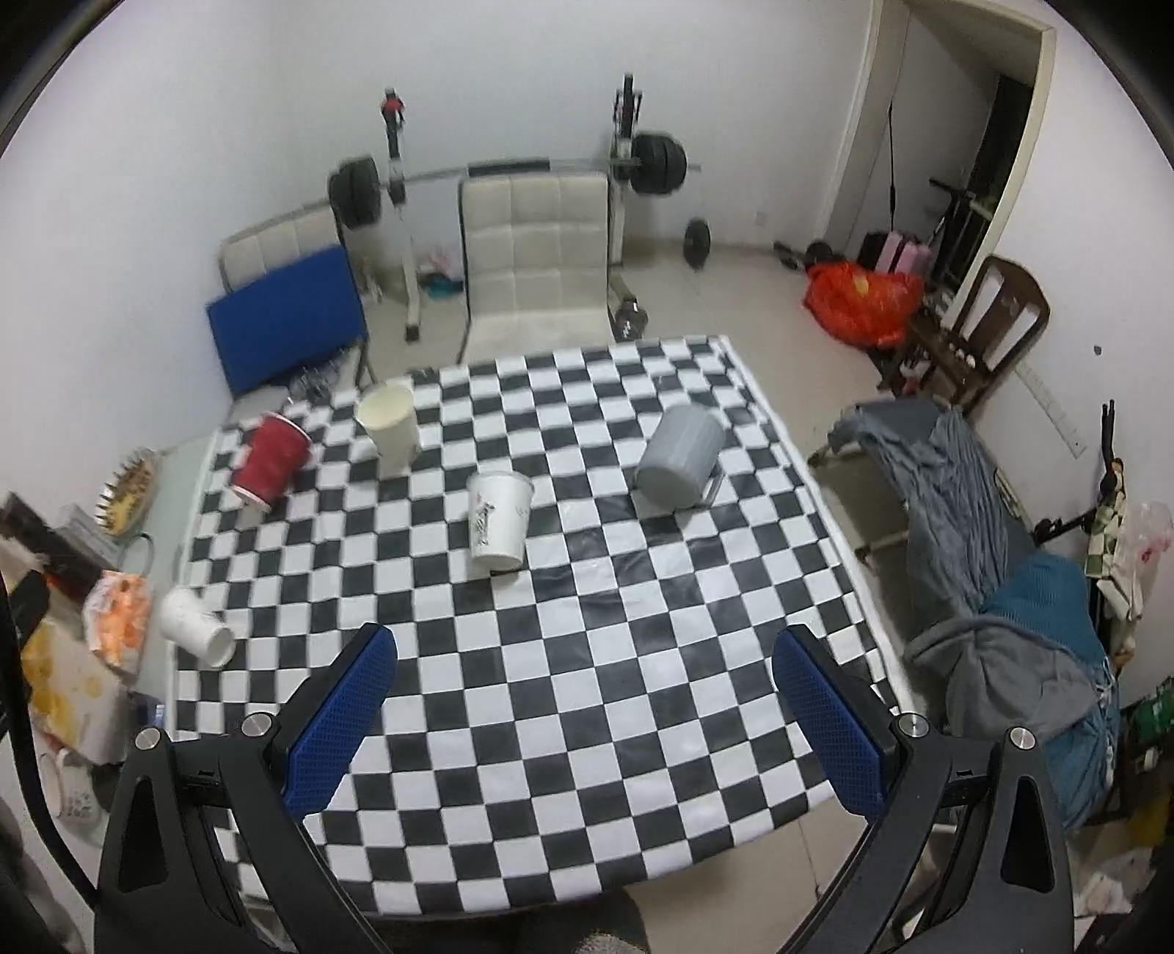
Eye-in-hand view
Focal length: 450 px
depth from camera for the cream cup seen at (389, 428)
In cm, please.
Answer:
49.7 cm
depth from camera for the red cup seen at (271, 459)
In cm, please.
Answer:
48.5 cm
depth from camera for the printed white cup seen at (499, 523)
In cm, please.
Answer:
45.3 cm
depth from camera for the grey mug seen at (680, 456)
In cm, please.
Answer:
48.4 cm
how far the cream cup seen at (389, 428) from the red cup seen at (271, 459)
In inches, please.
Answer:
7.1 in
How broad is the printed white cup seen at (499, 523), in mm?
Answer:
63 mm
